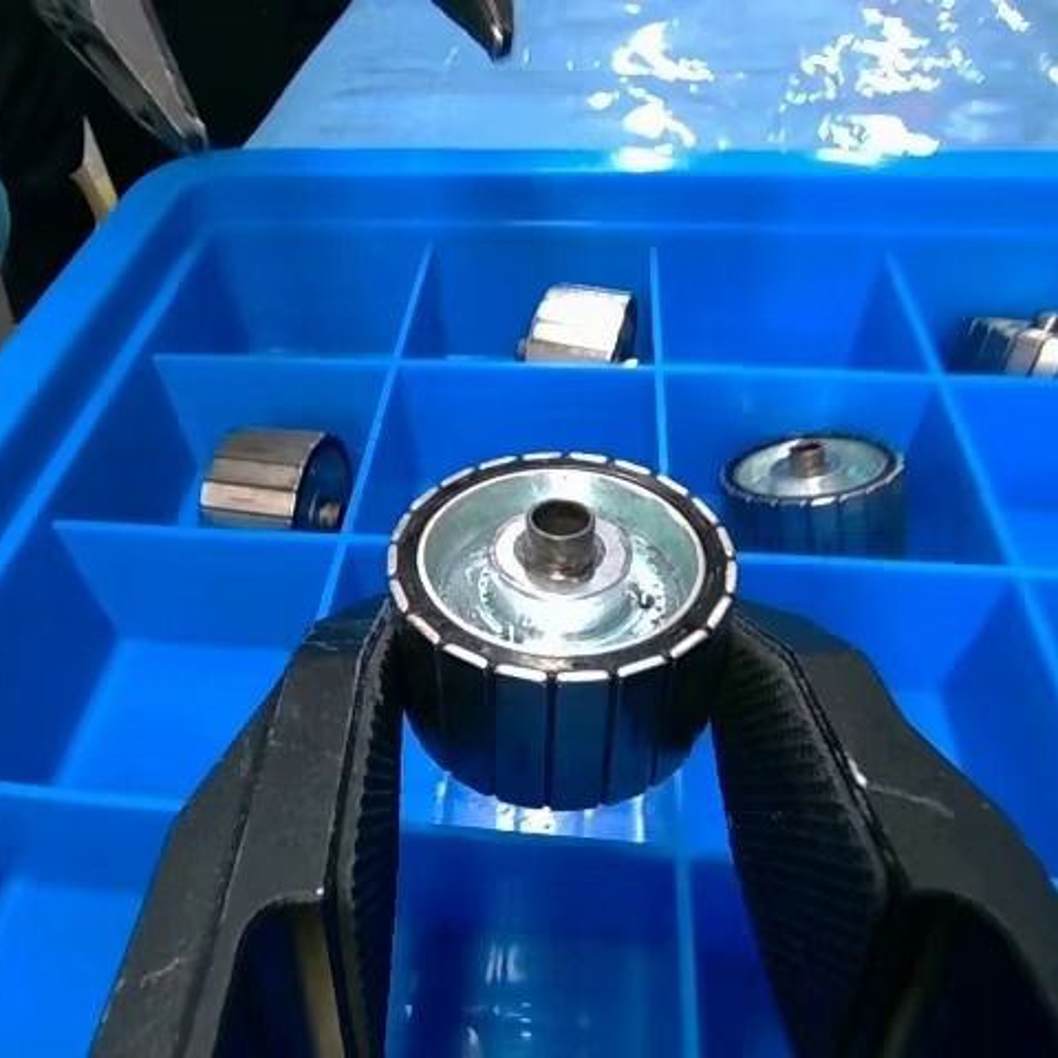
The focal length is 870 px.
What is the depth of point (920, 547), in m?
0.16
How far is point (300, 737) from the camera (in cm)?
7.0
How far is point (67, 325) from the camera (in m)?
0.16
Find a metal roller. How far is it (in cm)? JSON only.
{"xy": [560, 585], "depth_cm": 8.3}
